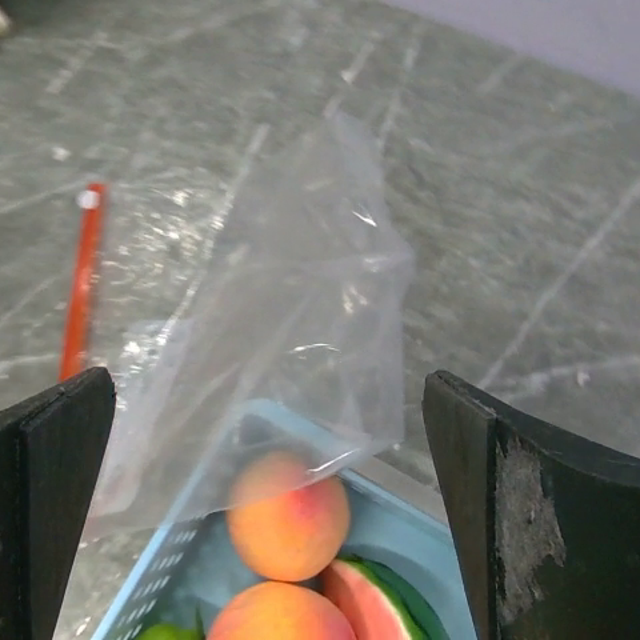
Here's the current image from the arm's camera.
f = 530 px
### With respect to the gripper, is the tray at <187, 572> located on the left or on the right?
Left

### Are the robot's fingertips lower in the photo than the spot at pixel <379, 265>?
Yes

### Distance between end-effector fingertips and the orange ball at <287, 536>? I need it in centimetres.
Approximately 15.9 cm

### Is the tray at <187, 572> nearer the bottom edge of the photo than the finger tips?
Yes

